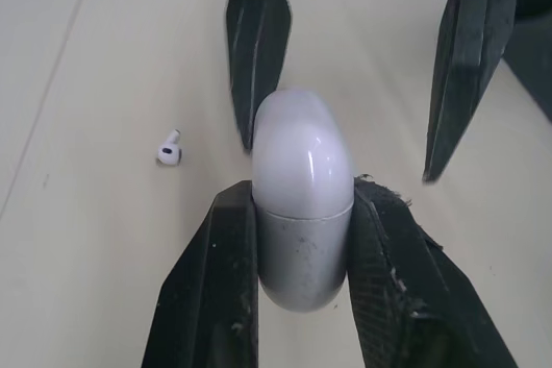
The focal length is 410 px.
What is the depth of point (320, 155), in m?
0.076
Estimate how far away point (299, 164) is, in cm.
7.6
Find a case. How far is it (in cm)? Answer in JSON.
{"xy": [300, 179], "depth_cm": 7.5}
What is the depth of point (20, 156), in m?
0.291
